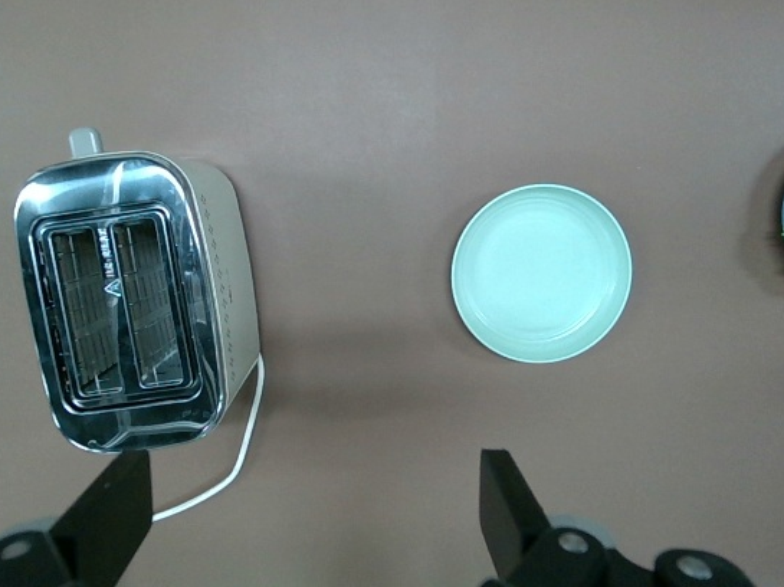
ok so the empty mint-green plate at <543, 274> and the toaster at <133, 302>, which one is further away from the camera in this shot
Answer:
It's the empty mint-green plate.
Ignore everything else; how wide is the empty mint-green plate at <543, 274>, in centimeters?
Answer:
20.0 centimeters wide.
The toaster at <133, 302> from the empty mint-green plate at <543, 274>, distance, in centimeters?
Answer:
43.1 centimeters
